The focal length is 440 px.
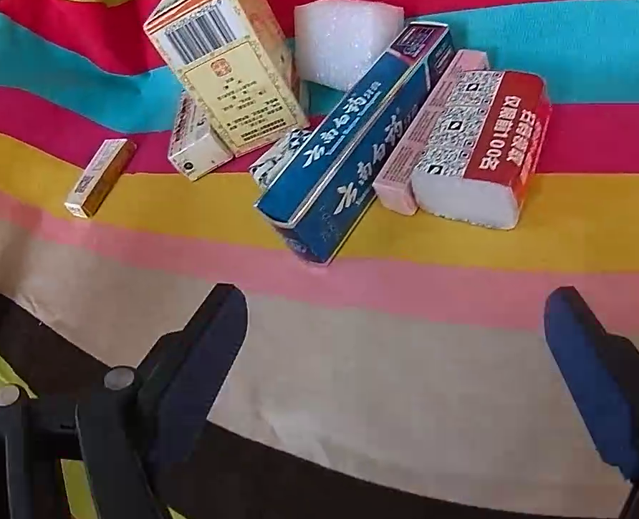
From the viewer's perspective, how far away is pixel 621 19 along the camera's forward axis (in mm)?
162

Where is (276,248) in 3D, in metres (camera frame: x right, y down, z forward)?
(-0.023, -0.006, 0.236)

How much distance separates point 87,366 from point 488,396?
23.6cm

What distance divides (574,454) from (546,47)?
0.669 ft

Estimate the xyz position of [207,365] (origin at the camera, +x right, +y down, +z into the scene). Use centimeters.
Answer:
(-2.6, 2.4, 9.6)

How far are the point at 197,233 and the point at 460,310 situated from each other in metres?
0.172

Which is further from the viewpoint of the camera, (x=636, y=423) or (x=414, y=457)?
(x=414, y=457)

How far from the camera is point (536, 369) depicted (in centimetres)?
14.4

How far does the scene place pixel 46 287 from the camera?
1.055 feet

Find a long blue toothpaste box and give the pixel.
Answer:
(357, 144)

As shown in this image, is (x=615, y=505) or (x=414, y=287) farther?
(x=414, y=287)

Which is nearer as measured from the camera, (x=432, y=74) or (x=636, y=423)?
(x=636, y=423)

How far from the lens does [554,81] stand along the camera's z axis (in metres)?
0.201

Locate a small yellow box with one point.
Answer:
(101, 178)

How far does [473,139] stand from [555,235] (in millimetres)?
56

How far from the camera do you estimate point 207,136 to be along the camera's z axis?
0.907 ft

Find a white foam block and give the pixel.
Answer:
[343,44]

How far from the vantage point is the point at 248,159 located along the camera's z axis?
0.290 metres

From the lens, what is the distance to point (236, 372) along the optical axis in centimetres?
20.4

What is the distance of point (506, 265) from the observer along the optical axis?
17.1cm
